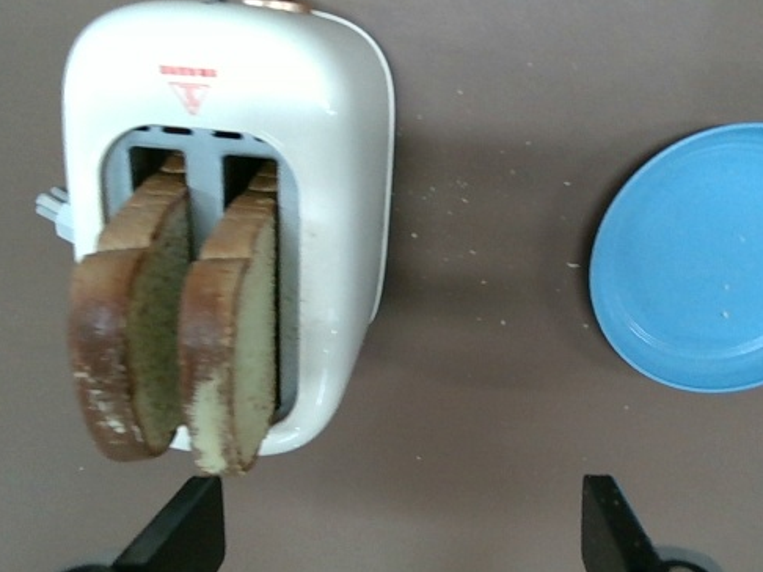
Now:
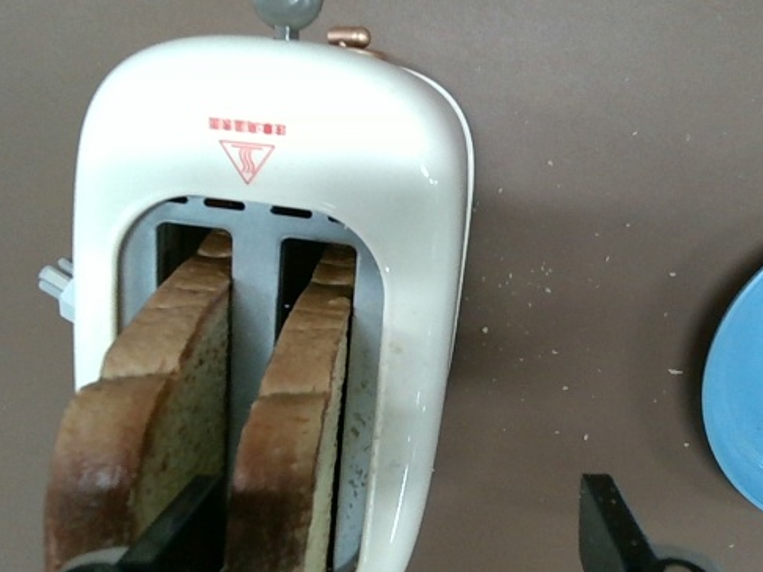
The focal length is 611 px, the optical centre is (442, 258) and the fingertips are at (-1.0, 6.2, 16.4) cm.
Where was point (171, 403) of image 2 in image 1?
[146, 268]
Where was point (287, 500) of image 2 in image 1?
[215, 319]
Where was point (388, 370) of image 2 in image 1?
[306, 250]
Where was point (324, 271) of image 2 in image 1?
[258, 181]
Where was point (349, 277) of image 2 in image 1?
[275, 184]
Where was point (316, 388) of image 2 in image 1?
[239, 255]
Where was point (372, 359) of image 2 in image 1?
[295, 243]
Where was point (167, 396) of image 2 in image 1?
[142, 262]
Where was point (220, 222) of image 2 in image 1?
[175, 144]
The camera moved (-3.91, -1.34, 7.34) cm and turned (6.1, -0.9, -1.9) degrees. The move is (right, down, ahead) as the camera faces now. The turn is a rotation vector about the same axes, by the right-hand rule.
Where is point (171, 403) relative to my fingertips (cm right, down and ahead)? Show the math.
Same point in image 1: (146, 268)
Lens distortion: small
With the camera's turn undone = (146, 268) rotated by (-6.1, 0.9, 1.9) degrees = (155, 323)
Disparity in y = 323 - 403 = -80 px
Pixels from centre = 323 - 258 = 65 px
Depth = (focal length * move down - pixels from centre * move ahead) / disparity = (611 * (-1.34) - 65 * 7.34) / (-80) = (-818.74 - 477.1) / (-80) = -1295.84 / (-80) = 16.2 cm
Right of the camera = (x - centre x) * depth / focal length = (171 - 442) * 16.2 / 611 = -7.2 cm
Down from the camera = (y - centre y) * depth / focal length = (403 - 258) * 16.2 / 611 = 3.8 cm
Offset = (right, down, depth) - fingertips = (-7.2, 3.8, 16.2) - (-1.0, 6.2, 16.4) = (-6.2, -2.4, -0.2) cm
Would closing now pinch that exact spot? no
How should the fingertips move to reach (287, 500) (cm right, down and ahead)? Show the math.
Same point in image 1: (215, 319)
Lens distortion: small
With the camera's turn undone = (215, 319) rotated by (-6.1, 0.9, 1.9) degrees = (219, 378)
Disparity in y = 378 - 500 = -122 px
Pixels from centre = 378 - 258 = 120 px
Depth = (focal length * move down - pixels from centre * move ahead) / disparity = (611 * (-1.34) - 120 * 7.34) / (-122) = (-818.74 - 880.8) / (-122) = -1699.54 / (-122) = 13.9 cm
Right of the camera = (x - centre x) * depth / focal length = (287 - 442) * 13.9 / 611 = -3.5 cm
Down from the camera = (y - centre y) * depth / focal length = (500 - 258) * 13.9 / 611 = 5.5 cm
Offset = (right, down, depth) - fingertips = (-3.5, 5.5, 13.9) - (-1.0, 6.2, 16.4) = (-2.5, -0.7, -2.5) cm
Would closing now pinch that exact spot? maybe
